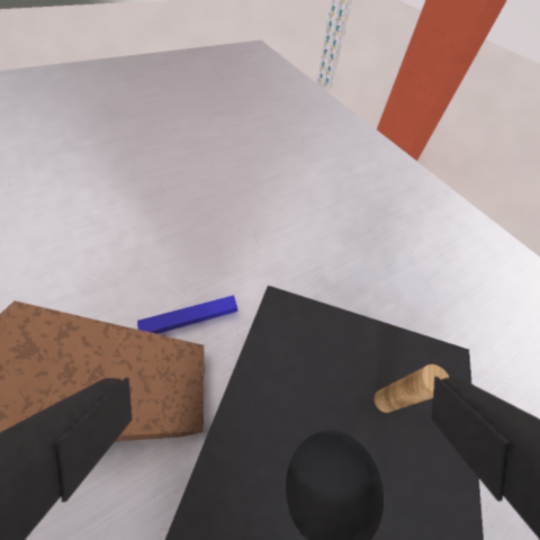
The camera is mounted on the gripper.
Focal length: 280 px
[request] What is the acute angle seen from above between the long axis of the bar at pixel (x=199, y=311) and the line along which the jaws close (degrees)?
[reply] 20
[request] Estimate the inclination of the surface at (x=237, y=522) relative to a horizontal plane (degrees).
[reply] 0
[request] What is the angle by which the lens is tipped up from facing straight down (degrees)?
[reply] 34
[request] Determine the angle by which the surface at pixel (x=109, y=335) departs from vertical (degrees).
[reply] 40
